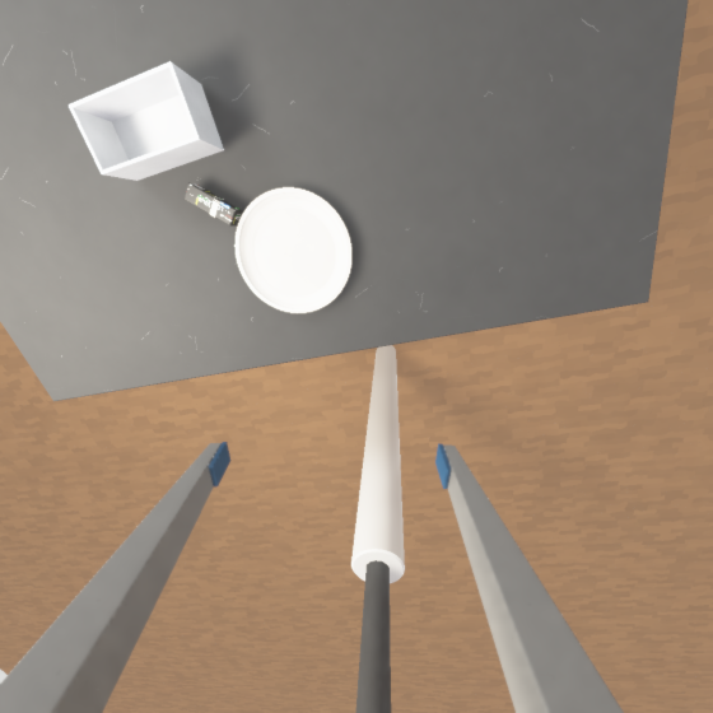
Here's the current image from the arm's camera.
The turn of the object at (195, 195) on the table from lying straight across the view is 29°.
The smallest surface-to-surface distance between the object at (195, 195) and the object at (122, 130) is 22 millimeters.
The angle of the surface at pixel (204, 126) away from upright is 0°.
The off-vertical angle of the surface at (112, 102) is 0°.
